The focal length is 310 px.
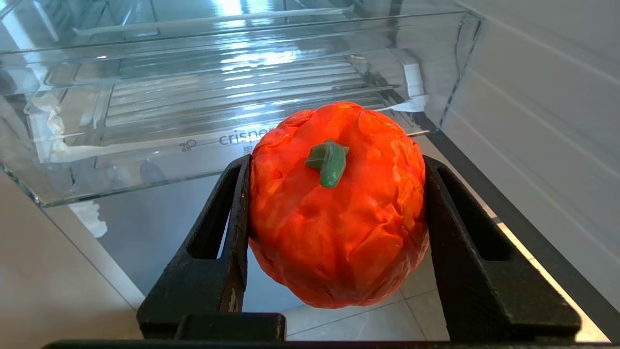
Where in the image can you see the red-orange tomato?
(339, 214)

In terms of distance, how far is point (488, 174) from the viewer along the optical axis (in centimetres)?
32.3

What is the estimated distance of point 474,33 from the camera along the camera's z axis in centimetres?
27.4

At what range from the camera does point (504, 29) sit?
251 mm

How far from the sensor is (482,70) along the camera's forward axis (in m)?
0.281

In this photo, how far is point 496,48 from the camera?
263 mm

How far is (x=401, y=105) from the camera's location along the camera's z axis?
380mm

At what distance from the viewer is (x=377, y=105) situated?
0.398 m
